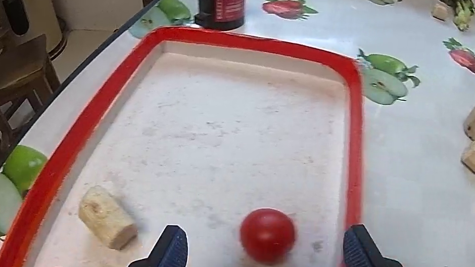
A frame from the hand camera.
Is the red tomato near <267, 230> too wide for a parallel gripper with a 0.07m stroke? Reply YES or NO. NO
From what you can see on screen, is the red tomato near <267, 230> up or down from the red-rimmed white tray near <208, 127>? down
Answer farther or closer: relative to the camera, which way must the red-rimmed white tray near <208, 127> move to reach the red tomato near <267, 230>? closer
